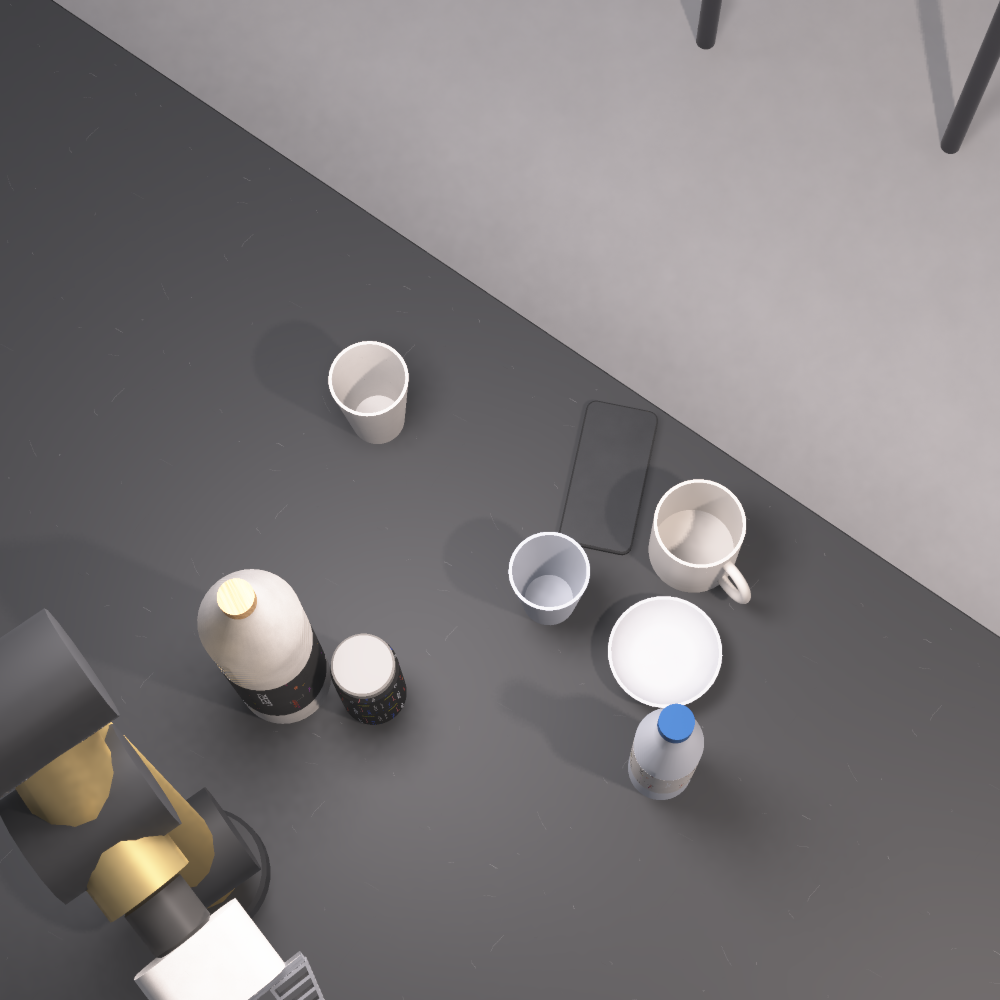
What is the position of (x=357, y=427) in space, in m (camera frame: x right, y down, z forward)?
(-0.136, -0.069, 1.859)

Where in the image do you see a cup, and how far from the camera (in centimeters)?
[549, 576], 186.3 centimeters

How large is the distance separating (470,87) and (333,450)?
1.038 meters

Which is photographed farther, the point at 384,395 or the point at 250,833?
the point at 384,395

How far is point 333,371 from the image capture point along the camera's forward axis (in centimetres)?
181.6

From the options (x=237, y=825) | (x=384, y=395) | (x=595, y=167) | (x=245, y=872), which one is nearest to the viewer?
(x=245, y=872)

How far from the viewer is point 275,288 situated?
1.962 metres

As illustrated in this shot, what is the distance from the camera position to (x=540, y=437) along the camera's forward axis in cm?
190.9

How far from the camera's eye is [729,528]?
6.120ft

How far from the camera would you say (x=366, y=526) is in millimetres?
1886

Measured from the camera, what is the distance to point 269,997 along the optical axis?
69.13 inches

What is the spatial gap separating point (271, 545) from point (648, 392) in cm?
89.1

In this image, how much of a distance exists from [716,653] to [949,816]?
0.854 ft

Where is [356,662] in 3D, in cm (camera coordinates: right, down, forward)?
(-12.7, 14.3, 171.3)

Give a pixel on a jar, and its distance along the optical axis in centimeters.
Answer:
[368,679], 170.9 centimeters

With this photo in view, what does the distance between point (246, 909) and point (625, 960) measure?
345mm

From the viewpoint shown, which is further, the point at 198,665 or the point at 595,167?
the point at 595,167

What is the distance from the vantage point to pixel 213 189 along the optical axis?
1.996m

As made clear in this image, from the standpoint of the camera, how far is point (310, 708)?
1811 mm
